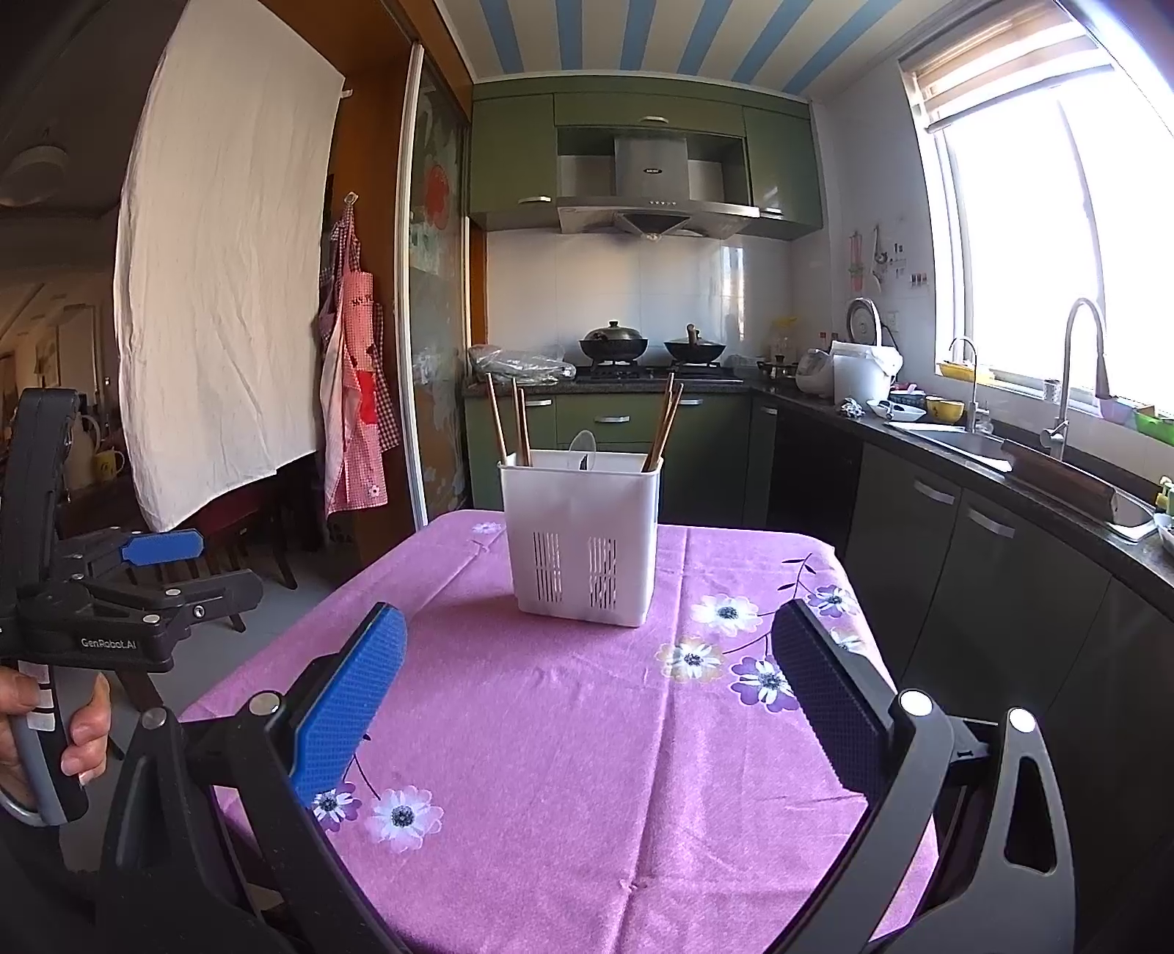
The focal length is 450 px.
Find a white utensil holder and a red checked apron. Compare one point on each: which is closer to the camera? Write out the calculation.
White utensil holder: pixel (580, 531), depth ≈ 40.0 cm
Red checked apron: pixel (352, 392), depth ≈ 125.3 cm
Comparison: 40.0 < 125.3
Closer to the camera: white utensil holder
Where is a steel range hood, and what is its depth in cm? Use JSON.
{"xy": [650, 203], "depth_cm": 171.7}
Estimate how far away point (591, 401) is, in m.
1.91
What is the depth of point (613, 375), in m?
2.05
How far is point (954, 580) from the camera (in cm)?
66.8
